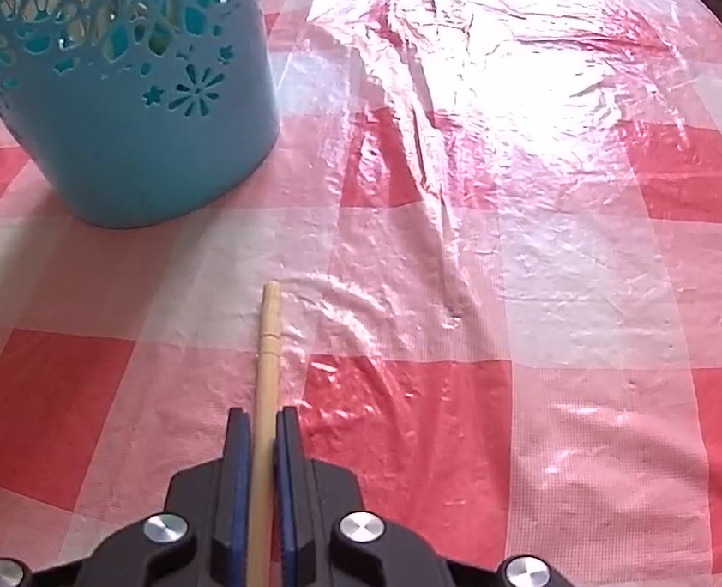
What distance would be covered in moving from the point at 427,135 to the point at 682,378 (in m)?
0.126

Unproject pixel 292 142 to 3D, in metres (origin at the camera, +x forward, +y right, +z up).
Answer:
(0.203, -0.026, 0.060)

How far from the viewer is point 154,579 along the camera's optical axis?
2.61 inches

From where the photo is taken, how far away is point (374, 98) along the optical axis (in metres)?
0.214

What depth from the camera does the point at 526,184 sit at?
0.176 meters

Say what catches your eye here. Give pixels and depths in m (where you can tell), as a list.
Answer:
- basket (87, 7): 0.112 m
- chopstick (260, 444)

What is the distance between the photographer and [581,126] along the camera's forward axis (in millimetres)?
192

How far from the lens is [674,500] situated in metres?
0.106

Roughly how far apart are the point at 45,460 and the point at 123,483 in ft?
0.094

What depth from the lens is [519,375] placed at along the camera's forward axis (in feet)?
0.438

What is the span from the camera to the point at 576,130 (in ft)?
0.627

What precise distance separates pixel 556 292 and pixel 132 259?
0.462 ft

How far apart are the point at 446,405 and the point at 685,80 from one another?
207 millimetres

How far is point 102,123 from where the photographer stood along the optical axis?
14.3 centimetres

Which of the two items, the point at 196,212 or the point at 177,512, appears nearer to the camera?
the point at 177,512

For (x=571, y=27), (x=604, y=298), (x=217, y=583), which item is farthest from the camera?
(x=571, y=27)

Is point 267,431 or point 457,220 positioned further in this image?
point 457,220

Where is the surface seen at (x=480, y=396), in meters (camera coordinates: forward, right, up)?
(0.131, 0.031, -0.026)
